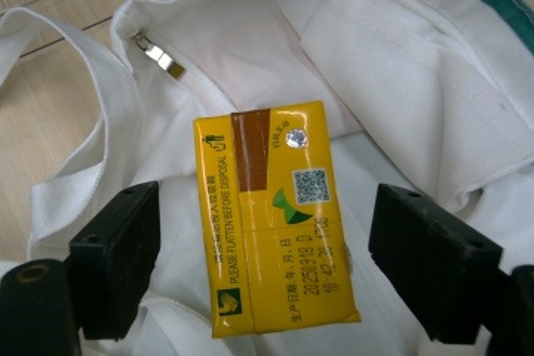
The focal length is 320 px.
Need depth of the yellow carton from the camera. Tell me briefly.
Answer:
Around 8.8 cm.
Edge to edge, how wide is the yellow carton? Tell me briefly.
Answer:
3.8 cm, roughly.
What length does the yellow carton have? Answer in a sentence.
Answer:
My estimate is 6.1 cm.
